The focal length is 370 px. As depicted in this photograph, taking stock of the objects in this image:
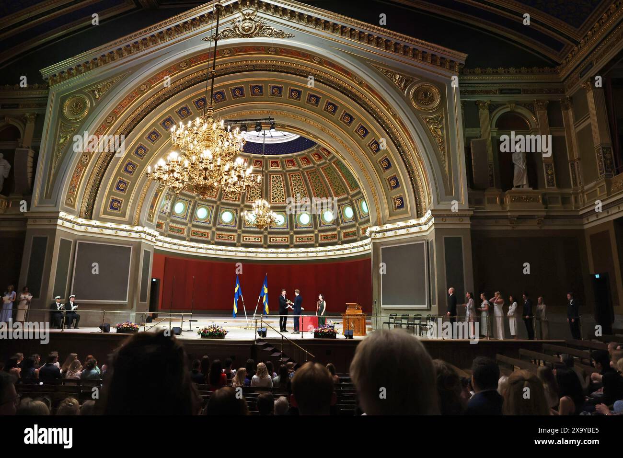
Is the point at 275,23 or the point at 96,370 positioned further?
the point at 275,23

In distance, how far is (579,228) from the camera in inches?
524

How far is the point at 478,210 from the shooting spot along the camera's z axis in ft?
44.9

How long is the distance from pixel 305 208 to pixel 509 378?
21725mm

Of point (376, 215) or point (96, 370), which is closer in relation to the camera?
point (96, 370)

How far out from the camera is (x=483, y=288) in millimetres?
13375

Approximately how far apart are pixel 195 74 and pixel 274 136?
7565mm

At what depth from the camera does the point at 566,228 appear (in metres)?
13.4

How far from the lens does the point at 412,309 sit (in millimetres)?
14180

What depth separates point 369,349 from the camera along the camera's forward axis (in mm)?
1438

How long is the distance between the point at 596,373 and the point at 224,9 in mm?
16206

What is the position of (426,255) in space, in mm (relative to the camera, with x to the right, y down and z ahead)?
(4372, 1009, 14117)

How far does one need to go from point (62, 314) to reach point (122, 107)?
27.7 feet

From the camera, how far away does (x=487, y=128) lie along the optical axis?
561 inches

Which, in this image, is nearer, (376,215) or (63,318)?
(63,318)

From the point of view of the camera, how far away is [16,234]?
14523mm

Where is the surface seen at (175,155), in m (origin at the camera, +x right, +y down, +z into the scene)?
(-3.76, -2.03, 10.26)

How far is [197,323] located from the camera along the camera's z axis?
19.0m

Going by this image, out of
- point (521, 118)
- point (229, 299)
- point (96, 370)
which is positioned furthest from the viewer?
point (229, 299)

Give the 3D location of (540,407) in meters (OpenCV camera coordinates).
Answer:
(1.41, 1.10, 2.29)

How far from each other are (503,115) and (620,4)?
451 centimetres

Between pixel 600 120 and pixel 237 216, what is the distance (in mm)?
18777

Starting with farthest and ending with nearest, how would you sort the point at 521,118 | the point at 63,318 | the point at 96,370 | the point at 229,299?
the point at 229,299 > the point at 521,118 > the point at 63,318 > the point at 96,370
